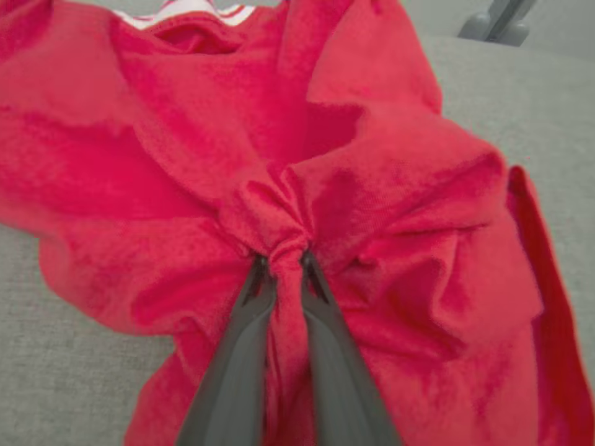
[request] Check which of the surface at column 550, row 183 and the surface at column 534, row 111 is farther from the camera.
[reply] the surface at column 534, row 111
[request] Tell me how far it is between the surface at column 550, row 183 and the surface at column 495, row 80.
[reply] 0.102 m
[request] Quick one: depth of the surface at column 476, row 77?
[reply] 0.233 m
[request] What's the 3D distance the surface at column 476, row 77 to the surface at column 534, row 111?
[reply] 0.048 m
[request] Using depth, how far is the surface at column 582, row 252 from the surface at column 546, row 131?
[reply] 0.097 m
